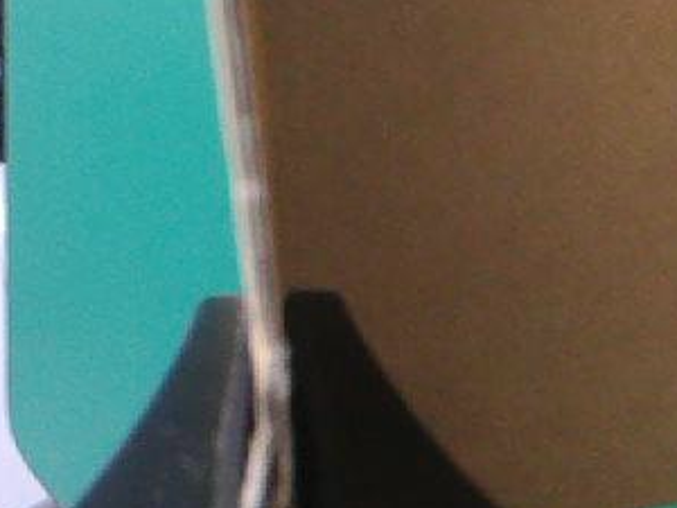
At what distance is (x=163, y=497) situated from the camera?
82 mm

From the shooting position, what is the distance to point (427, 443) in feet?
0.297

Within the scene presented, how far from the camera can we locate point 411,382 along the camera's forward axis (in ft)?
0.528

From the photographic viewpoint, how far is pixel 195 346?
0.105 m
